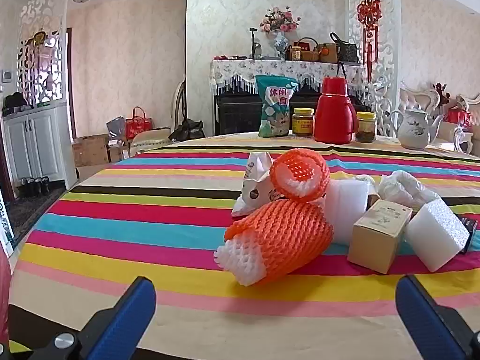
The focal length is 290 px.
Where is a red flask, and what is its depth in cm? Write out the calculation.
Location: (336, 122)
Endpoints: (316, 108), (355, 112)
Apparent span = sqrt((355 - 316)^2 + (112 - 108)^2) = 39 px
Actual span ≈ 13.7 cm
Distance from the camera = focal length * actual span / apparent span = 290 * 13.7 / 39 = 101.9 cm
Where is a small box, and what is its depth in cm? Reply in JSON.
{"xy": [375, 237], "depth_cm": 30.1}
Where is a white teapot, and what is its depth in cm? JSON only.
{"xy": [417, 133], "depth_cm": 91.6}
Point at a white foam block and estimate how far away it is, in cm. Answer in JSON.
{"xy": [435, 233], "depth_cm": 29.0}
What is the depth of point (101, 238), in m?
0.37
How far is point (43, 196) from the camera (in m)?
2.41
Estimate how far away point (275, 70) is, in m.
2.53
